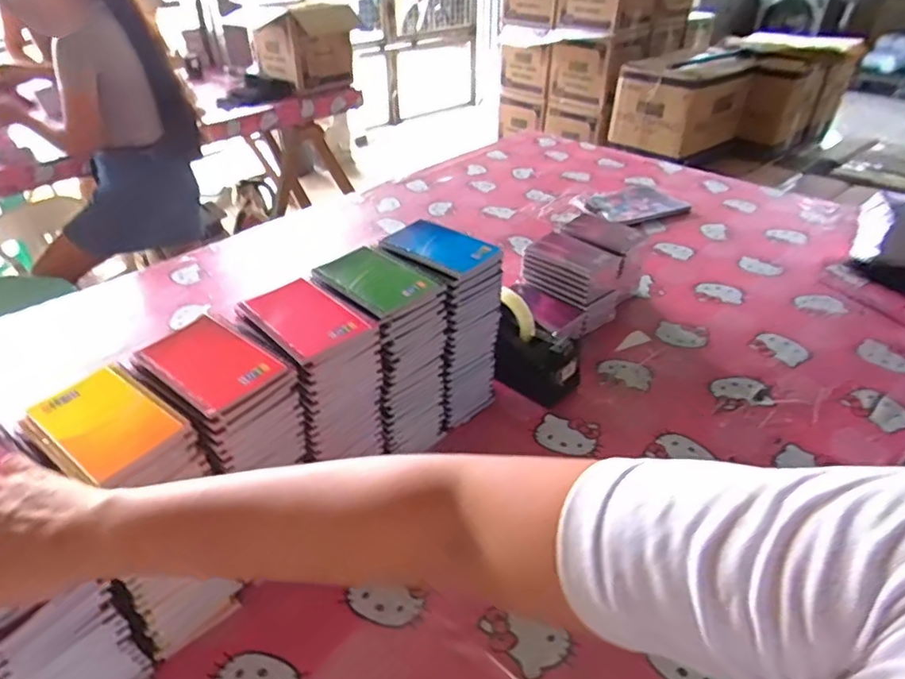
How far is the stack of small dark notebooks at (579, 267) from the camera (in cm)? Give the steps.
Endpoints: (599, 217), (560, 336)
Real span ≈ 21.4 cm
Span in pixels = √((599 − 560)² + (336 − 217)²) = 125 px
Focal length ≈ 580 px
Depth = focal length × real span / span in pixels = 580 × 21.4 / 125 = 99.3 cm
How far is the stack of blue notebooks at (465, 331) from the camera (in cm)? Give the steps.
Endpoints: (415, 221), (483, 410)
Real span ≈ 26.7 cm
Span in pixels = √((483 − 415)² + (410 − 221)²) = 201 px
Depth = focal length × real span / span in pixels = 580 × 26.7 / 201 = 77.0 cm
